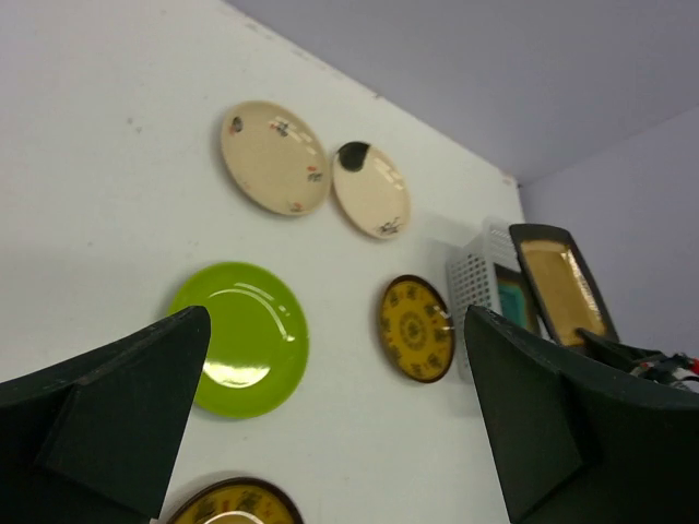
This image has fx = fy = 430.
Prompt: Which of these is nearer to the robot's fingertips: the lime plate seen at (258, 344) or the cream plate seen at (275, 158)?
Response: lime plate

